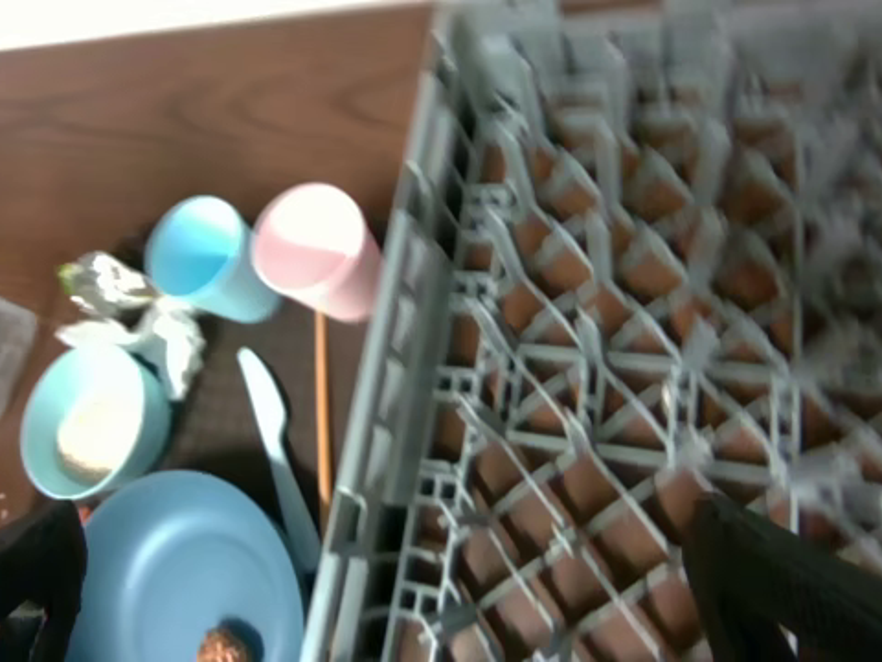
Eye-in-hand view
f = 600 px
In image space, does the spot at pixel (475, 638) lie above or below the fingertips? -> In the camera image, the spot at pixel (475, 638) is below the fingertips.
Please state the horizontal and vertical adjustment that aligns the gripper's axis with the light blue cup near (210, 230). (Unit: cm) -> It's 12.6 cm left and 4.4 cm down in the gripper's frame.
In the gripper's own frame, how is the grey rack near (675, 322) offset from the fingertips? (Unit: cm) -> The fingertips will meet the grey rack near (675, 322) after a gripper-frame move of 17.3 cm right, 7.3 cm down and 25.3 cm forward.
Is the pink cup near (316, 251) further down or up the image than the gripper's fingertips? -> In the image, the pink cup near (316, 251) appears further up.
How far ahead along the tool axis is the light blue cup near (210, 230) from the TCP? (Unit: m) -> The light blue cup near (210, 230): 0.347 m.
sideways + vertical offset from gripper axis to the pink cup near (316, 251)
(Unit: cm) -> In the tool frame, pointing the fingers straight at the pink cup near (316, 251) calls for a shift of 4.7 cm left and 5.2 cm down.
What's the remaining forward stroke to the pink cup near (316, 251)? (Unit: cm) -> 32.5 cm in the pointing direction.
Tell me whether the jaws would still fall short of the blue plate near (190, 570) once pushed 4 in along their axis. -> yep
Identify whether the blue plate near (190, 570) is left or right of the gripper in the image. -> From what I can see, left.
